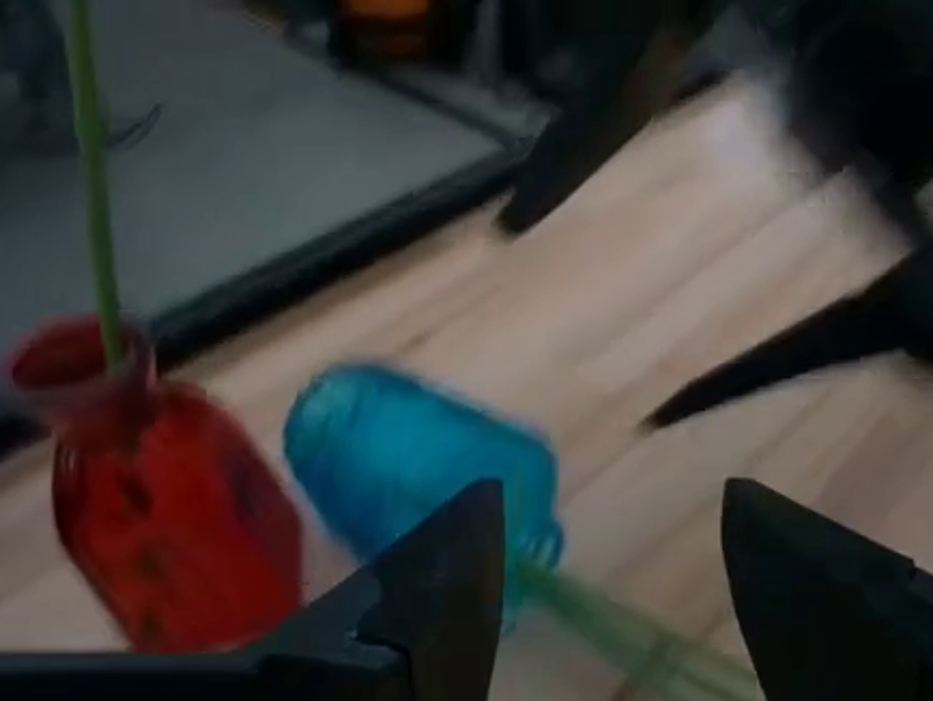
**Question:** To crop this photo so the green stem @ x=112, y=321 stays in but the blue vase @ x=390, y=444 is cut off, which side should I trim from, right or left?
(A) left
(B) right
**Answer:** B

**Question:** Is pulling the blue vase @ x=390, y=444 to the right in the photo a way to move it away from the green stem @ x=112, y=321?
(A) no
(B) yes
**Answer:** B

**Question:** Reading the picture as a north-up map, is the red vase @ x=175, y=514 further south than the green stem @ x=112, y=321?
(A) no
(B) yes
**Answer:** B

